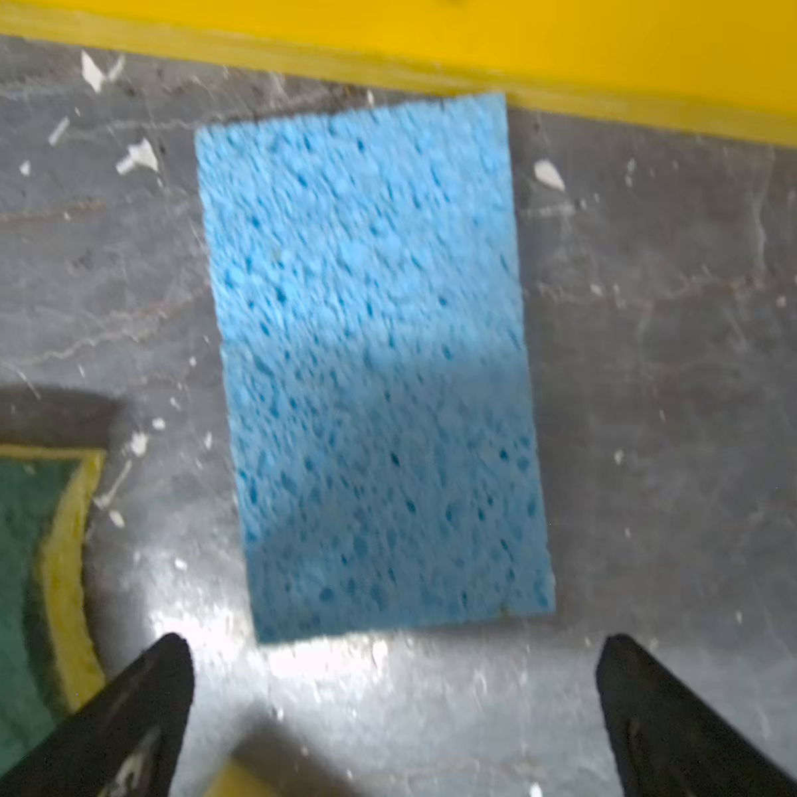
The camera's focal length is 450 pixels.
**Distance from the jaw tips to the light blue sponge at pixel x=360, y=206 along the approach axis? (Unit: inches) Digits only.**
2.1

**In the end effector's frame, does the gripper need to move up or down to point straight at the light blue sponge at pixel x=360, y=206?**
up

